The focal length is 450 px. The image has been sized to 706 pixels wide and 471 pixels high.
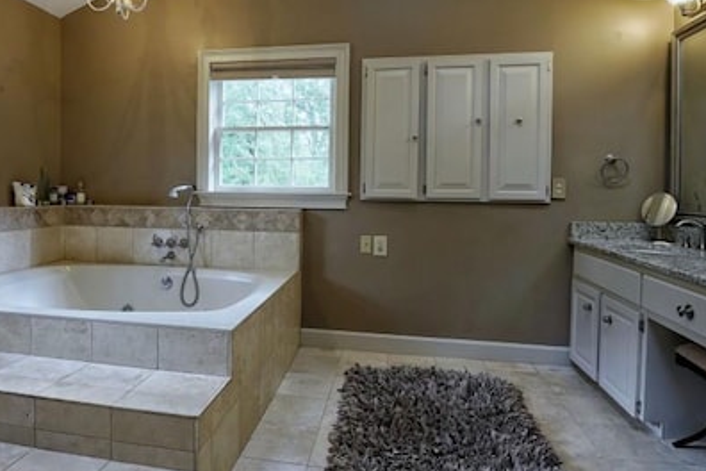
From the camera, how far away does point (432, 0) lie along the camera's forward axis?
2.80 m

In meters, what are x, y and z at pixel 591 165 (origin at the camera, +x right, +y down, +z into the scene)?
(1.39, -0.44, 2.89)

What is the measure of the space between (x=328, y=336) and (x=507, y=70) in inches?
79.2

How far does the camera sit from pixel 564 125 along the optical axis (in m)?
2.86

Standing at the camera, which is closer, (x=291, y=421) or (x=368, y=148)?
(x=291, y=421)

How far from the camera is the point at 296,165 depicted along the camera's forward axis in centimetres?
299

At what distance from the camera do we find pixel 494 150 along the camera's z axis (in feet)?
9.37

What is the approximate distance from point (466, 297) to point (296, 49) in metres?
1.93

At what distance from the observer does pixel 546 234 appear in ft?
9.68

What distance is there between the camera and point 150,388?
1589 millimetres

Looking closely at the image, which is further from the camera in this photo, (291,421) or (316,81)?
(316,81)

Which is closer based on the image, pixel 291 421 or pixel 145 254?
pixel 291 421

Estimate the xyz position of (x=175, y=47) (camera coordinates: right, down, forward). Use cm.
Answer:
(-124, -131, 288)

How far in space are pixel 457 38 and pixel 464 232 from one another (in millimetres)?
1216

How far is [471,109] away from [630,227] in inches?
45.4

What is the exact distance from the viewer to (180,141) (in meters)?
2.96

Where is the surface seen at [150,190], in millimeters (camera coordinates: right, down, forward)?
(-1450, -328, 3009)

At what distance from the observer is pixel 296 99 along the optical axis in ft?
9.62

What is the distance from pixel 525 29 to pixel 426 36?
57 cm

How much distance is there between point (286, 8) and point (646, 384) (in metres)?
2.79

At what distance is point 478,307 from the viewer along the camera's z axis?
301cm
